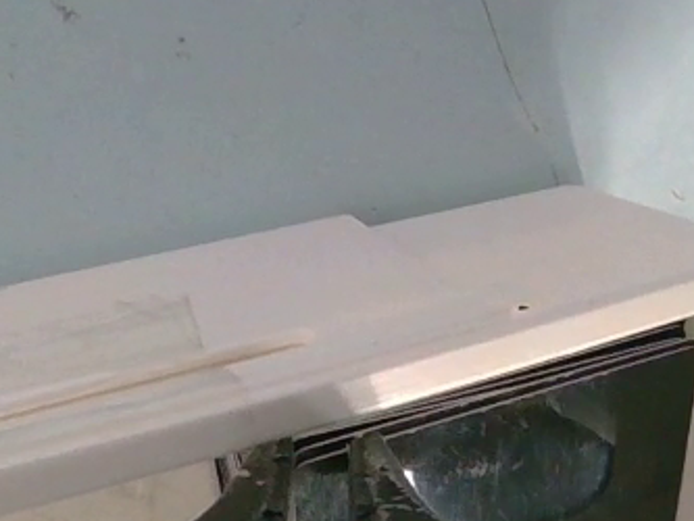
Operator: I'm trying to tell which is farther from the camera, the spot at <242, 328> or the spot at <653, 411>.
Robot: spot at <653, 411>
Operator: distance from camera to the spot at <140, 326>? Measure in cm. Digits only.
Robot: 12.7
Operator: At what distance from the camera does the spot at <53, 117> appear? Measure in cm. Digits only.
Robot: 14.9
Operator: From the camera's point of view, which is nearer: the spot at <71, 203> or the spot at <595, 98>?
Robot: spot at <71, 203>
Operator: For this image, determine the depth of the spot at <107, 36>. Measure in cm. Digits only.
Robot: 14.8
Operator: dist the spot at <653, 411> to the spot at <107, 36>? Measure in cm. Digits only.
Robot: 11.7
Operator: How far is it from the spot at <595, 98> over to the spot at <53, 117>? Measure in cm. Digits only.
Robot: 10.6
